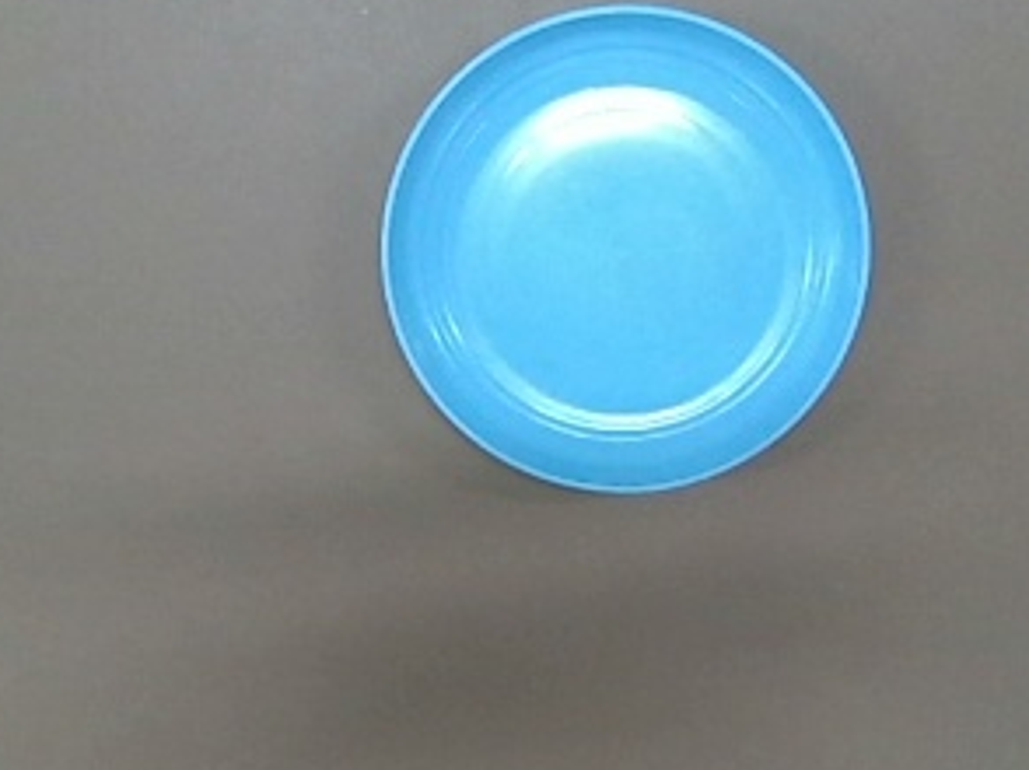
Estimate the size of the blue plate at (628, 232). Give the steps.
Physical size ≈ 19.7 cm
Edge pixels: (383, 250), (869, 250)
Apparent size = 869 - 383 = 486 px
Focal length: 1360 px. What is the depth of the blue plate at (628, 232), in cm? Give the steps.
Depth = focal length * physical size / apparent size = 1360 * 19.7 / 486 = 55.1 cm
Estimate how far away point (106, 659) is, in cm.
60.0
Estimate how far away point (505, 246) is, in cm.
56.7
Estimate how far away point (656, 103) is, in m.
0.558
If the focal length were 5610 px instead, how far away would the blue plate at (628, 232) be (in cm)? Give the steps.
Depth = focal length * physical size / apparent size = 5610 * 19.7 / 486 = 227.4 cm
